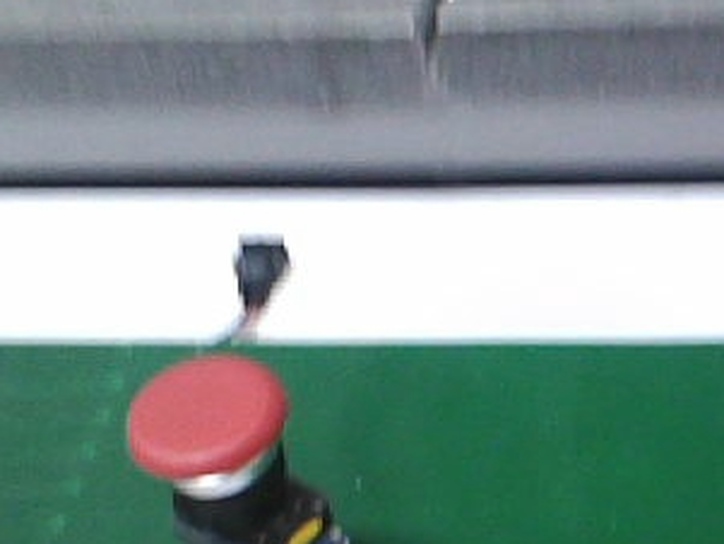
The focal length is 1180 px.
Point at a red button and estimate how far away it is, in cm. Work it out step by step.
Position in the image: (210, 412)
Endpoints: (128, 431), (286, 399)
Size in the image = sqrt((286 - 128)^2 + (431 - 399)^2) = 161 px
True size ≈ 3.9 cm
Distance from the camera = focal length * true size / size in the image = 1180 * 3.9 / 161 = 28.6 cm
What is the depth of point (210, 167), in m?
0.58
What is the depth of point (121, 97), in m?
0.54
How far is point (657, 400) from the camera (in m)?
0.37
